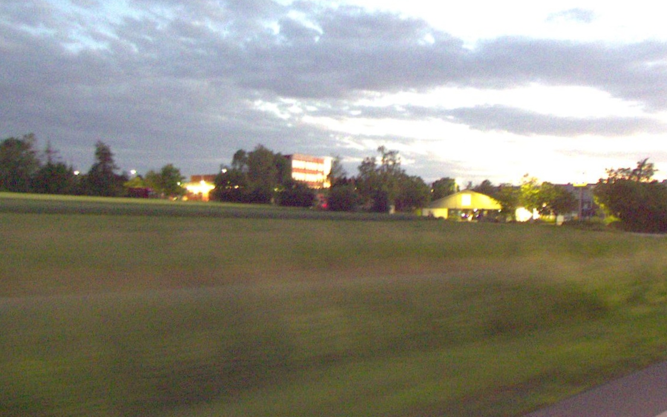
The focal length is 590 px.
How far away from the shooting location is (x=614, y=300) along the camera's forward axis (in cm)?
1098

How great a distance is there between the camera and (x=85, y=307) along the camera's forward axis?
17.9 feet

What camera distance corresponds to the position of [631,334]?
8.14m

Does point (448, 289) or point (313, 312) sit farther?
point (448, 289)

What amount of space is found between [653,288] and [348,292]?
7.82 metres

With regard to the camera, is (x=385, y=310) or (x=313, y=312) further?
(x=385, y=310)

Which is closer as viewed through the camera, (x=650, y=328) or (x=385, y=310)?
(x=385, y=310)

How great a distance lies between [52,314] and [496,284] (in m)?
6.73

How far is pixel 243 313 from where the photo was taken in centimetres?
691

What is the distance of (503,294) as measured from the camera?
29.7ft

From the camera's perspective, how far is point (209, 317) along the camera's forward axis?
704 centimetres

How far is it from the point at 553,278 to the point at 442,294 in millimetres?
2274

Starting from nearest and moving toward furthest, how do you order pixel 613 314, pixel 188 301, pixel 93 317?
1. pixel 93 317
2. pixel 188 301
3. pixel 613 314

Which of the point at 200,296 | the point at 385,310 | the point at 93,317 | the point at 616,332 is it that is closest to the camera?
the point at 93,317

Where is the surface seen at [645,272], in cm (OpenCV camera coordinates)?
(695, 138, 1351)

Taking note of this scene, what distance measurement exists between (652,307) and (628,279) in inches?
29.3

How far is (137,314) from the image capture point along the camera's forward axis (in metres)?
6.22

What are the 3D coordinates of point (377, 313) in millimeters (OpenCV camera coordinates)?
(617, 1429, 8345)

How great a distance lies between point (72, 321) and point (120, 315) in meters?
0.45

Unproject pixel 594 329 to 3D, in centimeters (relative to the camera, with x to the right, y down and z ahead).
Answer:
(381, 171, 881)

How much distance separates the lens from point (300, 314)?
7.20m

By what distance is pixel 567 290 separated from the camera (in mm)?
10499

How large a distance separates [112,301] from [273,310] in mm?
1663
